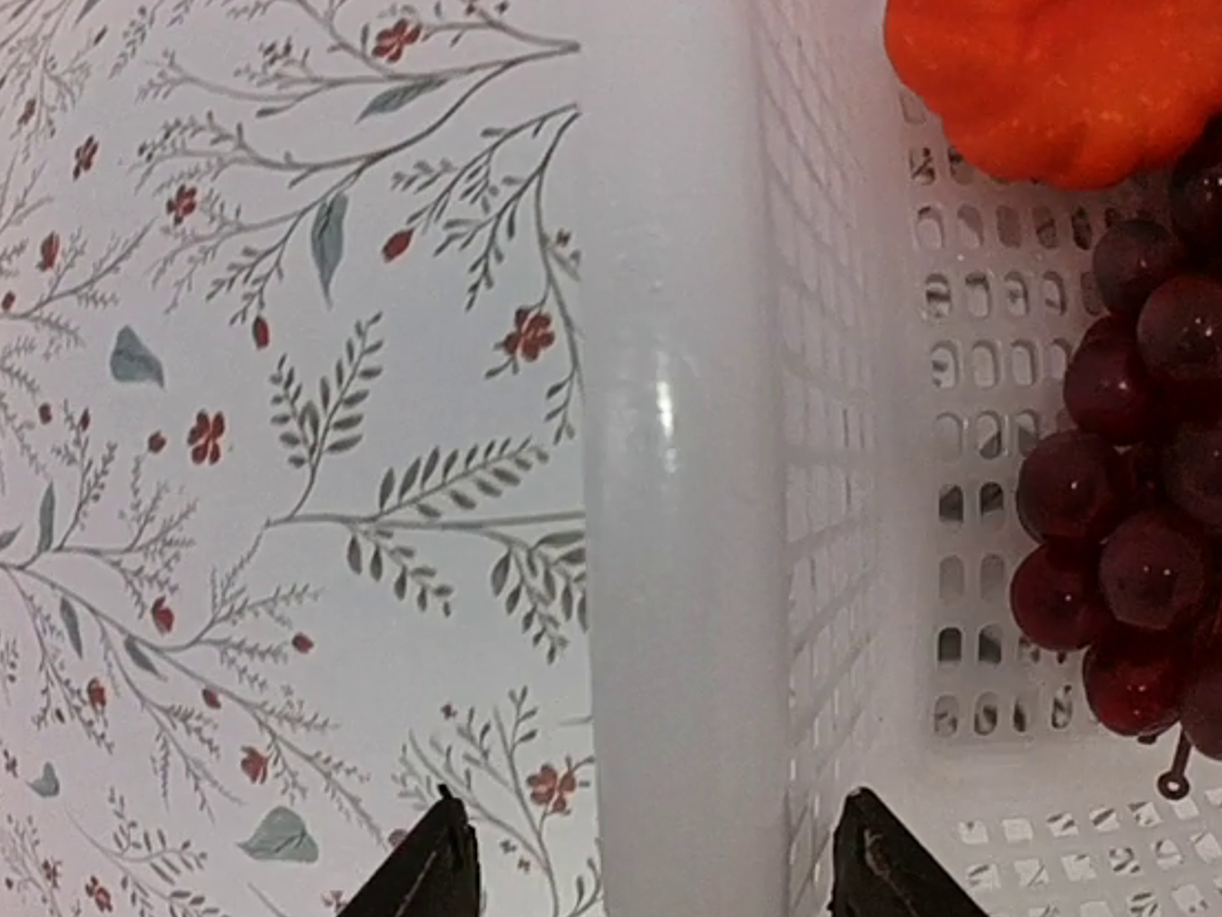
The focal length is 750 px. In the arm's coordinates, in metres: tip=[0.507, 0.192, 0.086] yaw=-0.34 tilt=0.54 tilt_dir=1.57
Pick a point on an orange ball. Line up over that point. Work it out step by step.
Orange ball: at (1061, 29)
Going straight down, the gripper lands at: (714, 688)
Offset right in the image ≈ 0.069 m
Offset up in the image ≈ 0.119 m
Image right, in the arm's axes = (cos(yaw), sin(yaw)) = (cos(-0.34), sin(-0.34)) = (0.943, -0.333)
Image up, in the arm's axes = (-sin(yaw), cos(yaw)) = (0.333, 0.943)
Move = offset right × image right + offset up × image up = 0.069 × (0.943, -0.333) + 0.119 × (0.333, 0.943) = (0.105, 0.089) m
Target = tip + move = (0.507, 0.192) + (0.105, 0.089) = (0.612, 0.281) m
Distance to move = √(0.105² + 0.089²) = 0.138 m
Lined up before the move (within 0.02 m)? 0.138 ≥ 0.02, so no
